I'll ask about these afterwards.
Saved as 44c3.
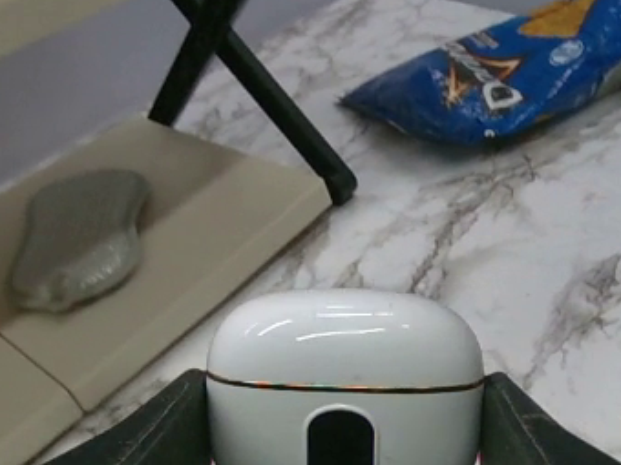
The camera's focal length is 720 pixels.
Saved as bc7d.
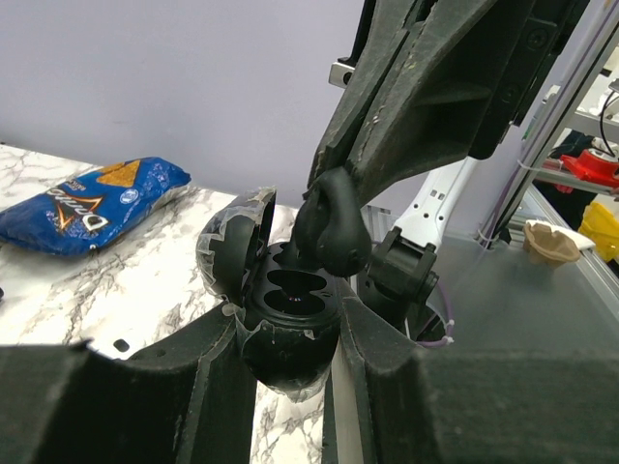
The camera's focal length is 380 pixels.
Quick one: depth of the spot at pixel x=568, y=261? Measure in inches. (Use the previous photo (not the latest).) 18.7
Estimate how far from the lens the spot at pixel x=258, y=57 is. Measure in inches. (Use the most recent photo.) 25.4
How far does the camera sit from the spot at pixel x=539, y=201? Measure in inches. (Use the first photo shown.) 20.9
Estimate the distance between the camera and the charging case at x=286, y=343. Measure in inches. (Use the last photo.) 3.2
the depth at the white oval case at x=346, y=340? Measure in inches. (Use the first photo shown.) 5.0
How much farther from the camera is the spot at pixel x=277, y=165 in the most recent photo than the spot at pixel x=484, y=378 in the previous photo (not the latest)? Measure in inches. 24.8
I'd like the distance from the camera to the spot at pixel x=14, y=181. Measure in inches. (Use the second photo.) 25.4
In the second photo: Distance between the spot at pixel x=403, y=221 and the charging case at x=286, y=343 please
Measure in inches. 16.5
